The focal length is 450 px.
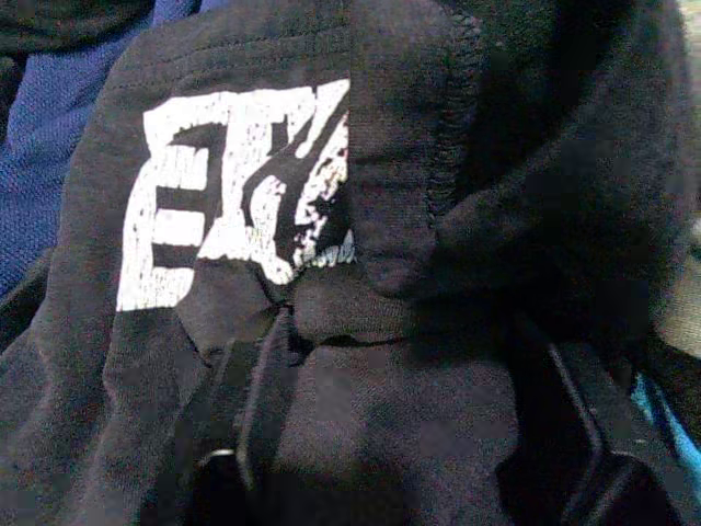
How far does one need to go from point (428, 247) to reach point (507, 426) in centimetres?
4.0

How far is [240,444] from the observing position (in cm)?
6.6

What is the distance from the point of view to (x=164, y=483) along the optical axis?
0.063 m

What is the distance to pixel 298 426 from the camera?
0.293 ft

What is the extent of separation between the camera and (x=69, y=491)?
0.335ft

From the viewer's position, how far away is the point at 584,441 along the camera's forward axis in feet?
0.215

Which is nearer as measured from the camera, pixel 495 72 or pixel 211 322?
pixel 495 72

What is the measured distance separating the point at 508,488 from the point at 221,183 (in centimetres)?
9.3

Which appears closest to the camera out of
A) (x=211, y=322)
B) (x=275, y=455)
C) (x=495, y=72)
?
(x=495, y=72)

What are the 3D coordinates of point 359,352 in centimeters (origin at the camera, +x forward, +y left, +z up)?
(9.7, -0.2, -2.0)

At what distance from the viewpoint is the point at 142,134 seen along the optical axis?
0.131 metres

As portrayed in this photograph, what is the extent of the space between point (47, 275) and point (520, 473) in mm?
140

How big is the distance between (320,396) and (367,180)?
47 mm

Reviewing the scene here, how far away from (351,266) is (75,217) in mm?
85

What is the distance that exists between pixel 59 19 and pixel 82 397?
12.2cm

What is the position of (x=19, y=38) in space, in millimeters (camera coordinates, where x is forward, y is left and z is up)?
(143, 105, 70)

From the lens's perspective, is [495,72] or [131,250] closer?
[495,72]

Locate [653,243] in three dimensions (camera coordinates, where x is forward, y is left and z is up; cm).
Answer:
(6.4, -4.4, 0.2)

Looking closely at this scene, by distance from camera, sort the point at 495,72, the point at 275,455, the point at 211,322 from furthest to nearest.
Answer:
the point at 211,322 > the point at 275,455 > the point at 495,72

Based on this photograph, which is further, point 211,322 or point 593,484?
point 211,322

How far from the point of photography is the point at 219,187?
11.6cm

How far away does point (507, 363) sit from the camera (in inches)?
3.72

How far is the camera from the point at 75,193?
0.424 ft
